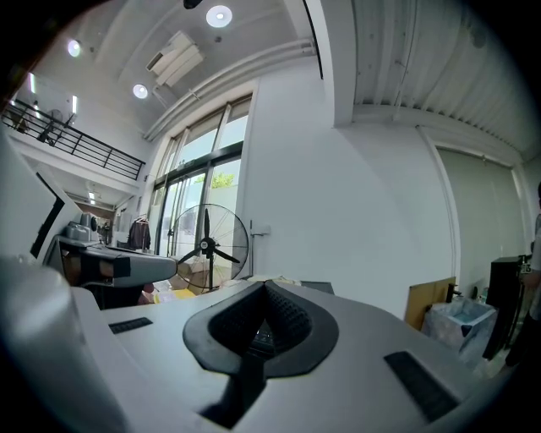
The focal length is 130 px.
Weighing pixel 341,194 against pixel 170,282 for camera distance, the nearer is pixel 341,194.
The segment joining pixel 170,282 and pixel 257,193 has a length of 5.1 feet.
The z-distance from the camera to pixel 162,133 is 9.7 feet.
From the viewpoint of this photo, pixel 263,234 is 4.0 feet away.
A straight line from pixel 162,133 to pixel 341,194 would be 16.7 feet long.
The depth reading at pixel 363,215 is 3.1 feet.
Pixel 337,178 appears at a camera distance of 3.5 feet.
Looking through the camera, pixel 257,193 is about 4.3 feet away.
